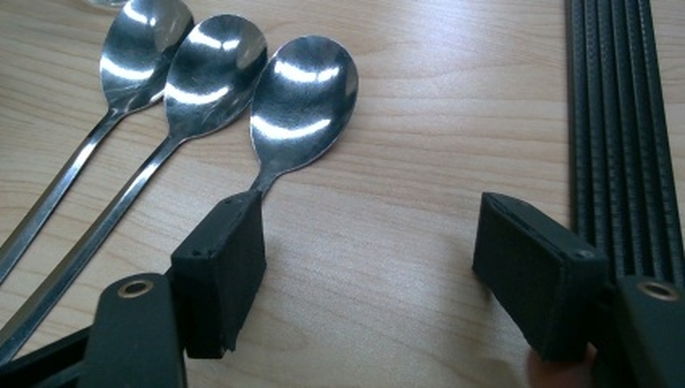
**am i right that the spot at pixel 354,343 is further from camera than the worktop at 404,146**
No.

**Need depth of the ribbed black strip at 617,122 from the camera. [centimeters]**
Around 13.3 centimeters.

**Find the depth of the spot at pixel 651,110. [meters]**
Around 0.136 meters.

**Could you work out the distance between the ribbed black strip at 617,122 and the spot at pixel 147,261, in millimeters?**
Around 174 millimeters.

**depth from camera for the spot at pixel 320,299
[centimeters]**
Around 10.0 centimeters.

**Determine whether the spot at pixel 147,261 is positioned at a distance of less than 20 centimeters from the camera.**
Yes.

